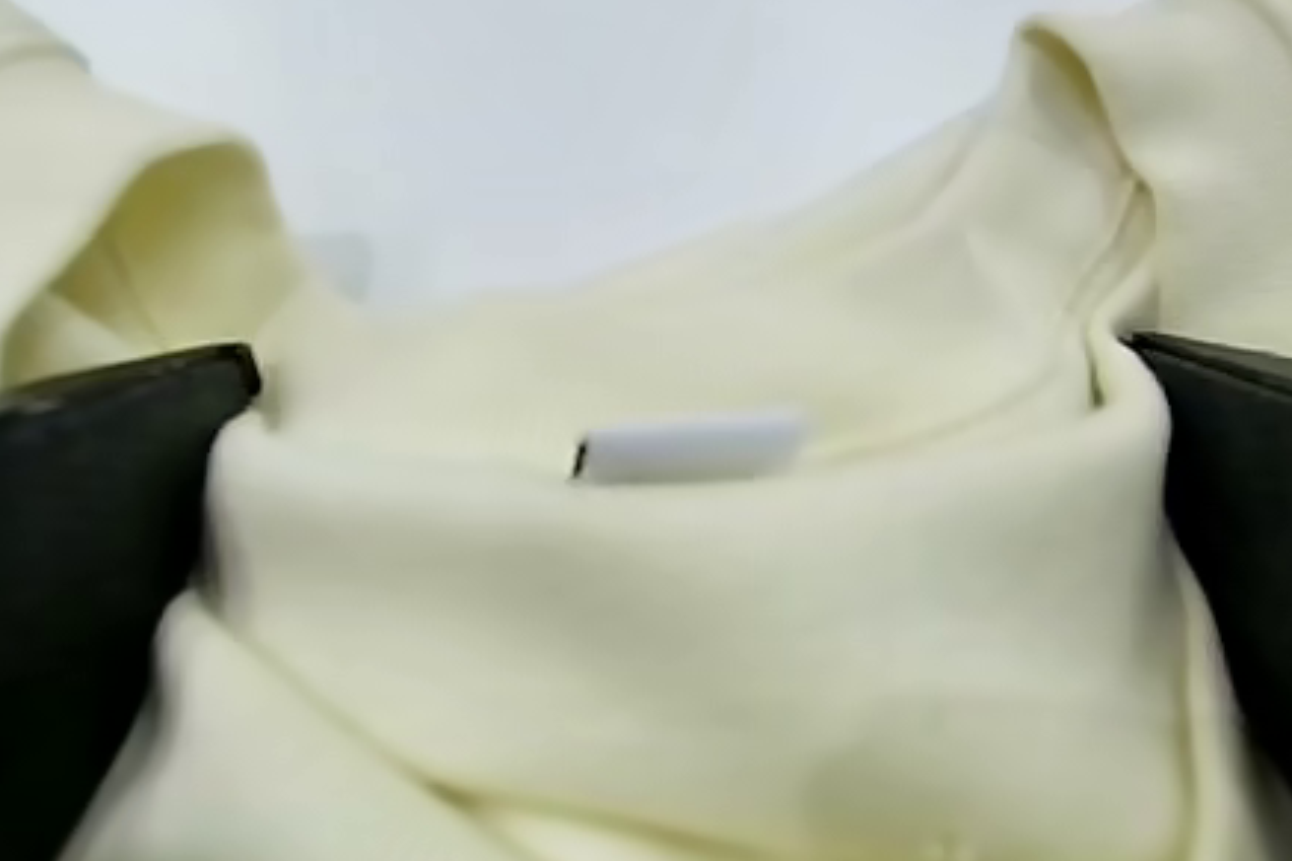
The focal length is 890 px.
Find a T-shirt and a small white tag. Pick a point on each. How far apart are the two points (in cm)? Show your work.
T-shirt: at (784, 670), depth ≈ 6.6 cm
Small white tag: at (687, 451), depth ≈ 8.6 cm
Gap across the image ≈ 1.7 cm
Depth gap = 8.6 - 6.6 = 2.0 cm
Straight-line distance = √(gap across the image² + depth gap²) = √(1.7² + 2.0²) = 2.6 cm
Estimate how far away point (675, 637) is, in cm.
6.8
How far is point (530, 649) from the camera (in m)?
0.07
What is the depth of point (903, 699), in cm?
6.6
